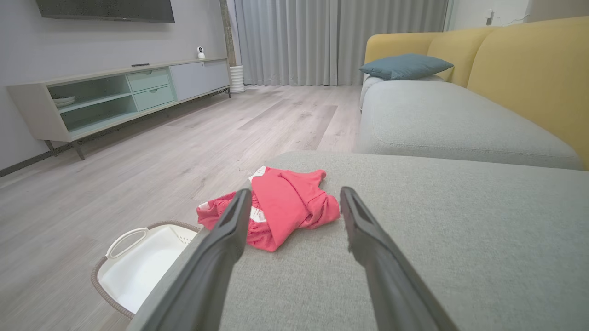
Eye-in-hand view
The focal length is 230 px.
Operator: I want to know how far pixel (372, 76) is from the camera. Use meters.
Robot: roughly 1.824 meters
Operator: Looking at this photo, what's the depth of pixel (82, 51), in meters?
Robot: roughly 1.619 meters
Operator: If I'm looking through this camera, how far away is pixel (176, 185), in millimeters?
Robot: roughly 1131 millimeters
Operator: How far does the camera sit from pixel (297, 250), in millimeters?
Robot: roughly 272 millimeters
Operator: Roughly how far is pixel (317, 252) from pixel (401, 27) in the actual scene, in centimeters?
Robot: roughly 380.1 centimeters
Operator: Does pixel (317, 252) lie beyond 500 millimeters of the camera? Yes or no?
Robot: no
